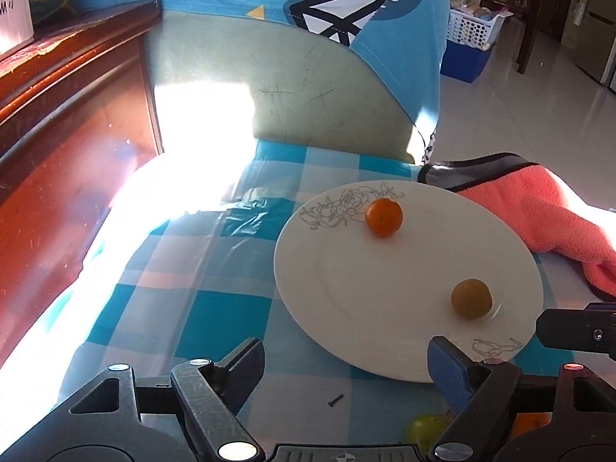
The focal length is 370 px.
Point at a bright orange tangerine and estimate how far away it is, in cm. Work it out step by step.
Pixel: (383, 214)
Edges: (369, 227), (399, 205)
Apparent size = sqrt((399 - 369)^2 + (227 - 205)^2) = 37 px
Actual size: about 3.0 cm
Depth = focal length * actual size / apparent size = 370 * 3.0 / 37 = 30.0 cm
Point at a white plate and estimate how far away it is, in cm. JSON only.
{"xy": [372, 298], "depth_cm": 25.6}
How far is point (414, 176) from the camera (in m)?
0.376
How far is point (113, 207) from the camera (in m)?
0.306
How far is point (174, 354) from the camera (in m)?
0.213
